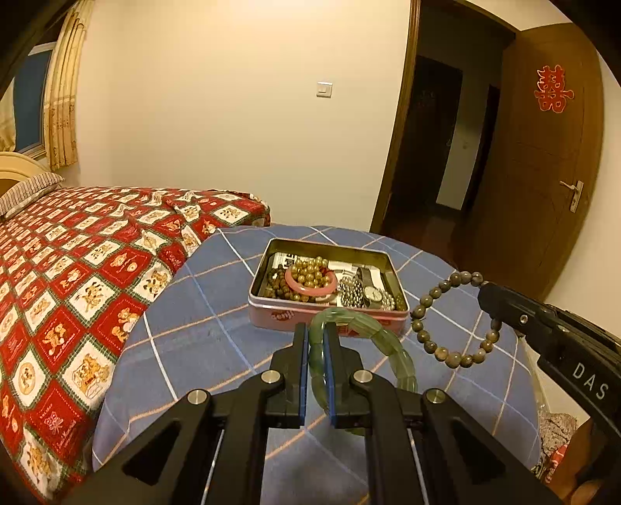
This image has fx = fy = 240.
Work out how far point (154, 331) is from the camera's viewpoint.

It's roughly 23.6 centimeters from the lens.

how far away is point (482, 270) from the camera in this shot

Roughly 132.3 centimeters.

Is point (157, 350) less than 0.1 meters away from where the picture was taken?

no

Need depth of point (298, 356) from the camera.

9.3 centimeters, roughly.

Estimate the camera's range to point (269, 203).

I'd say 155.9 centimeters.

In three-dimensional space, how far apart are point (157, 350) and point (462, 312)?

It's about 44.7 centimeters.

